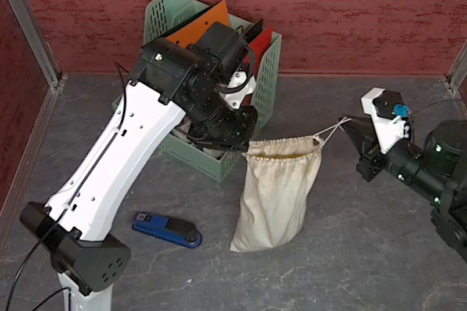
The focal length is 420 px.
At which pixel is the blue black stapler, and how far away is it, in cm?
(187, 233), 88.9 cm
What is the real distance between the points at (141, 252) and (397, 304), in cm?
53.5
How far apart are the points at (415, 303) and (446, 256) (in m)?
0.136
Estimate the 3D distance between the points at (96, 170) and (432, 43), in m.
1.054
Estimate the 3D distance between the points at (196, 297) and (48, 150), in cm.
53.5
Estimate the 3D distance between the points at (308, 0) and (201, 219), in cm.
60.0
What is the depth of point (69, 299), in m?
0.557
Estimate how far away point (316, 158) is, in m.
0.717
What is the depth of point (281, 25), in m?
1.132
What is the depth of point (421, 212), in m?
0.968
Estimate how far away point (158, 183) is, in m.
1.011
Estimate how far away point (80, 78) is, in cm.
123.7
